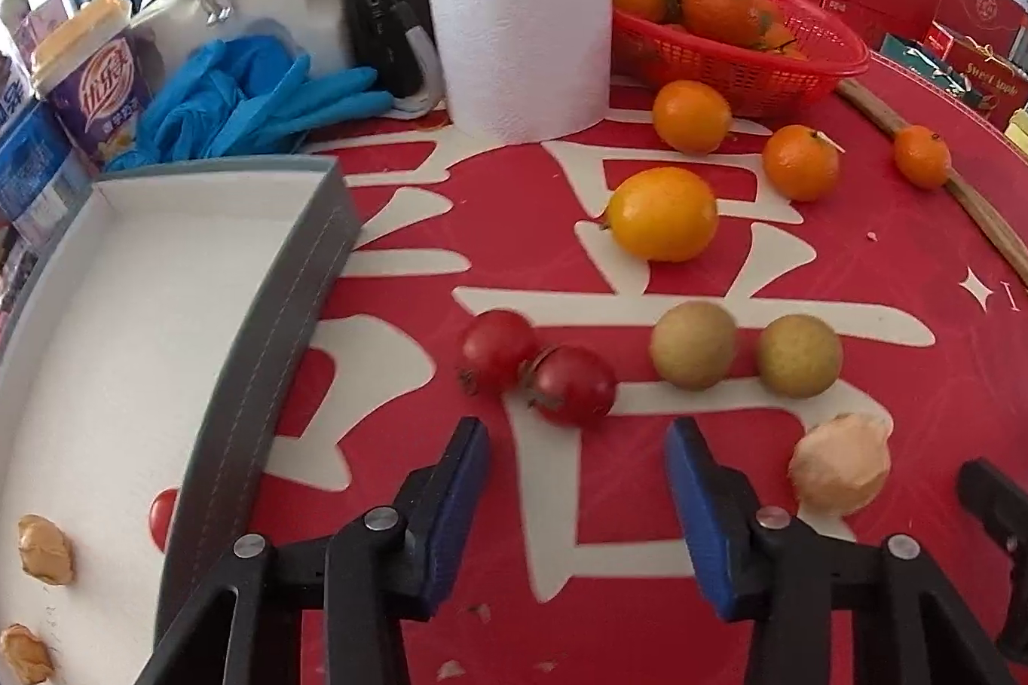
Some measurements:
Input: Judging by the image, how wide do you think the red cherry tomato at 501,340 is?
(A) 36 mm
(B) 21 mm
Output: B
